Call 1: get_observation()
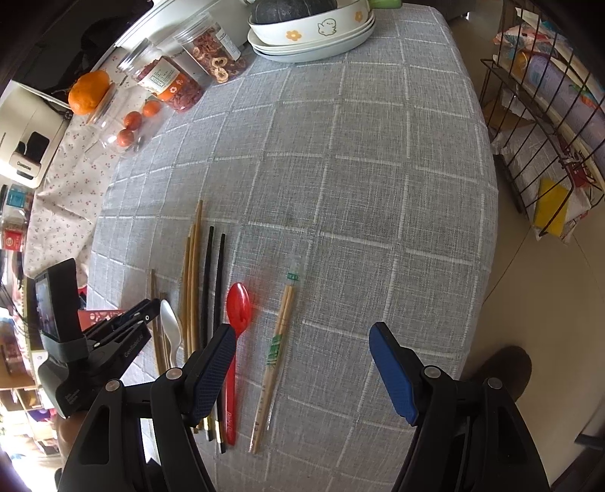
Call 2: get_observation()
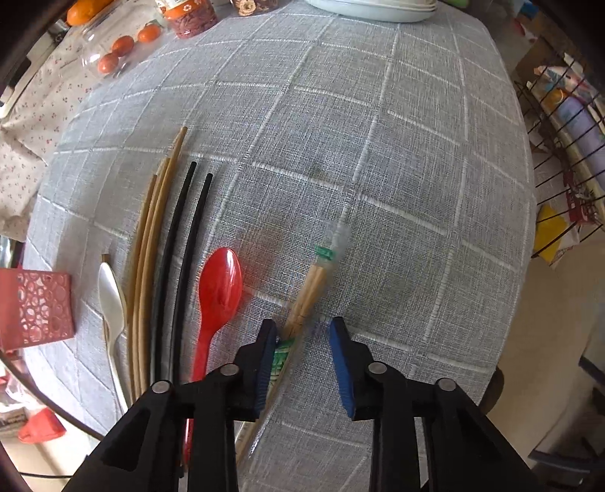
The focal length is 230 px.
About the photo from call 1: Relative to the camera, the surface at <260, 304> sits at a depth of 0.200 meters.
